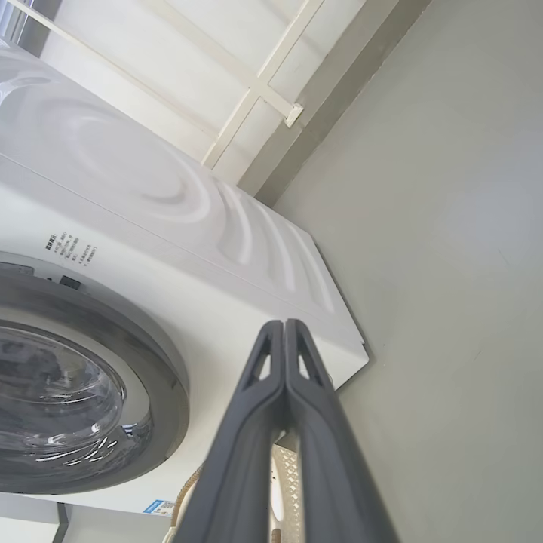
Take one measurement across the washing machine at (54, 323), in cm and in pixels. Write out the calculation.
Real size ≈ 65.6 cm
Edges: (28, 494), (91, 94)
Size in pixels = √((91 - 28)² + (494 - 94)²) = 405 px
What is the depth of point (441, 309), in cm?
52.8
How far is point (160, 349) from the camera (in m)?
0.439
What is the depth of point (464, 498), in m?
0.397
